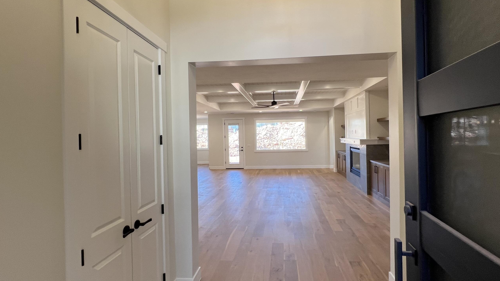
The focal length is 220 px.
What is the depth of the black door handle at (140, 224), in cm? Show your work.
Endpoints: (133, 227), (152, 218)
Real size ≈ 16.3 cm
Size in the image = √((152 − 133)² + (227 − 218)²) = 21 px
Distance = focal length × real size / size in the image = 220 × 16.3 / 21 = 170.8 cm
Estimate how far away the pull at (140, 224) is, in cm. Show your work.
Endpoints: (133, 226), (151, 218)
Real size ≈ 16.1 cm
Size in the image = √((151 − 133)² + (226 − 218)²) = 20 px
Distance = focal length × real size / size in the image = 220 × 16.1 / 20 = 177.1 cm
